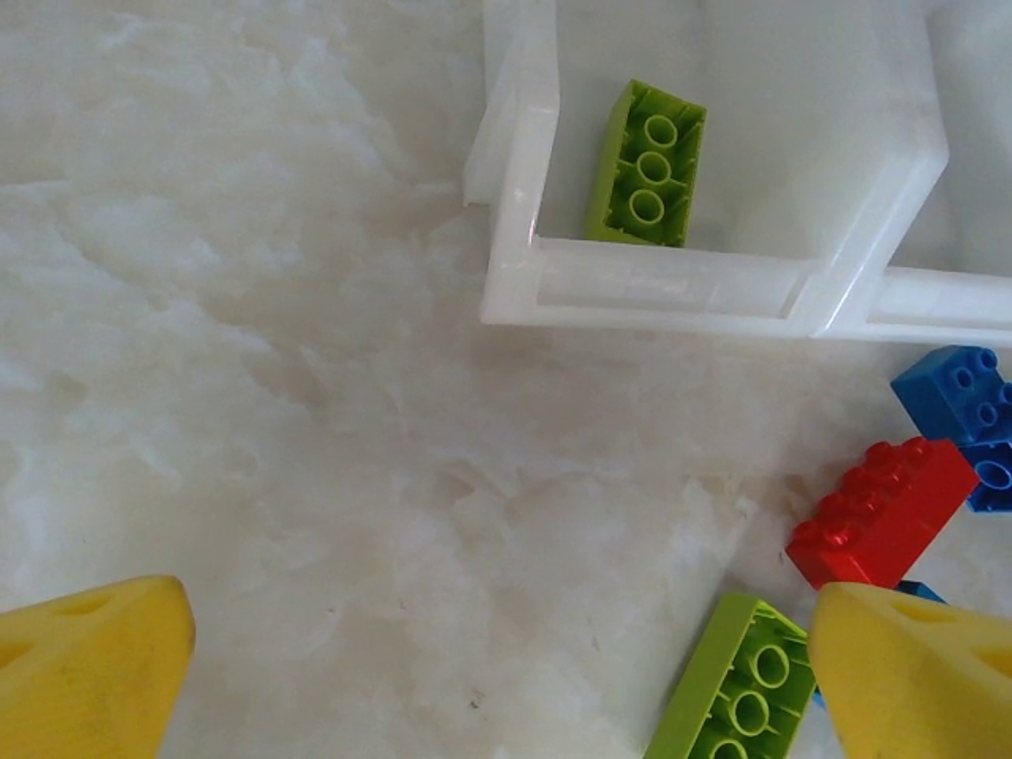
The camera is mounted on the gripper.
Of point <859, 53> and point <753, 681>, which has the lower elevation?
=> point <753, 681>
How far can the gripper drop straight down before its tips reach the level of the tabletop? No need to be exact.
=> 11 centimeters
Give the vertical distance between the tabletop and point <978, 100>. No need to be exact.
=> 2 centimeters
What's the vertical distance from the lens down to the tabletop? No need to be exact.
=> 21 centimeters
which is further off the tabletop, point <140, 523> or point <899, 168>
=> point <899, 168>
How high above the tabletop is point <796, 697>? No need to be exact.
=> 2 centimeters
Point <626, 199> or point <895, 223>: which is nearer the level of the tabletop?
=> point <626, 199>
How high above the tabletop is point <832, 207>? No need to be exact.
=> 5 centimeters
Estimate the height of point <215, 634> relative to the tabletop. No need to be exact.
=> 0 centimeters
